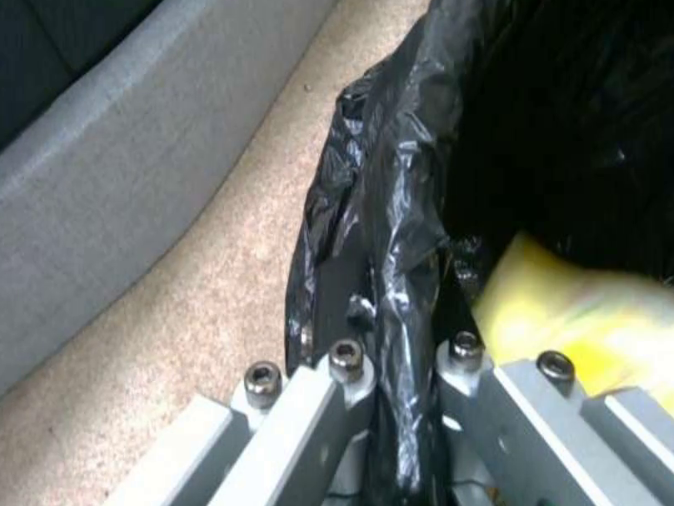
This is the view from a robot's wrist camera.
please estimate depth for the black liner located at (574, 80)
[A] 92 mm
[B] 51 mm
[C] 166 mm
Answer: C
I'd like the distance from the camera to the spot at (189, 317).
[A] 460 mm
[B] 214 mm
[C] 986 mm
Answer: A
Distance of the spot at (94, 31) from the lens?
[A] 210 mm
[B] 125 mm
[C] 351 mm
[D] 75 mm
Answer: C
How far from the black liner located at (574, 80) is the spot at (62, 493)?
[A] 238 mm
[B] 494 mm
[C] 55 mm
[D] 114 mm
Answer: B
